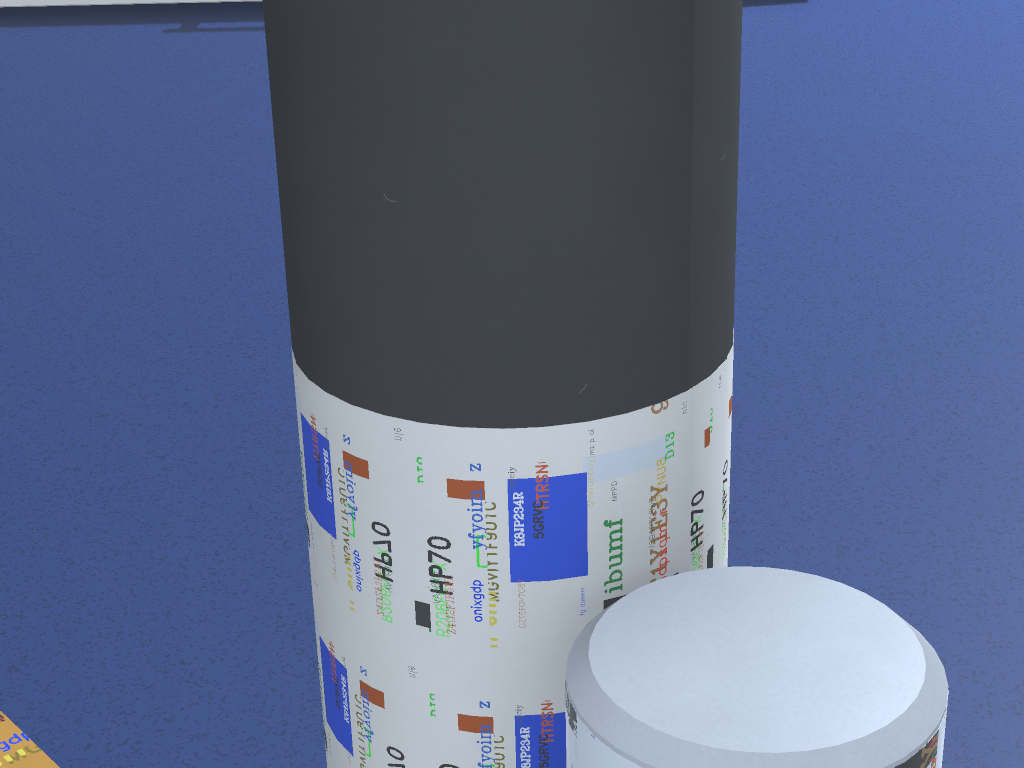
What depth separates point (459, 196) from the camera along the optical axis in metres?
0.301

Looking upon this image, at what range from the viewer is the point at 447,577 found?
1.096ft

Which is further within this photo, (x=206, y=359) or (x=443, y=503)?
(x=206, y=359)

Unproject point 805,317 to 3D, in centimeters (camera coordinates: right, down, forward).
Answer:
(12.4, -2.8, 75.9)

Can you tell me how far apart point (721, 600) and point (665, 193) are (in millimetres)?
75

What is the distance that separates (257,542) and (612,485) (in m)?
0.290

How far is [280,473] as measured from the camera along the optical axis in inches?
25.26

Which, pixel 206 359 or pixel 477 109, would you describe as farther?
pixel 206 359

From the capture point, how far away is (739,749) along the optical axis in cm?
28.6

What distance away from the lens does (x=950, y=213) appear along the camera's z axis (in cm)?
87.2

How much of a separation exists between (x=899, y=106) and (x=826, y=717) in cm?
79.7

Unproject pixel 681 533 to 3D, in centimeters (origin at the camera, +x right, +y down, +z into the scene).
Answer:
(3.2, 2.9, 34.3)

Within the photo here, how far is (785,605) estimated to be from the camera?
1.065 feet

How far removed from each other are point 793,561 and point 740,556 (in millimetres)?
17

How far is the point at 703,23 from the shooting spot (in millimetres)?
305

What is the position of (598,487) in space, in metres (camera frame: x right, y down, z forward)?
(0.016, 0.019, 0.327)

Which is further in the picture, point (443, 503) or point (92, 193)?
point (92, 193)

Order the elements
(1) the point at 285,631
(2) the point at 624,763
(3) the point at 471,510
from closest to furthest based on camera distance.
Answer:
(2) the point at 624,763, (3) the point at 471,510, (1) the point at 285,631

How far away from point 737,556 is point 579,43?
12.42 inches

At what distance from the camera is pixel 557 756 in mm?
349

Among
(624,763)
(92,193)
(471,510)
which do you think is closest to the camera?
(624,763)

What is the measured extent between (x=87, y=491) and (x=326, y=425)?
0.318 m

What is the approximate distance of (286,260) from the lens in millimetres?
341
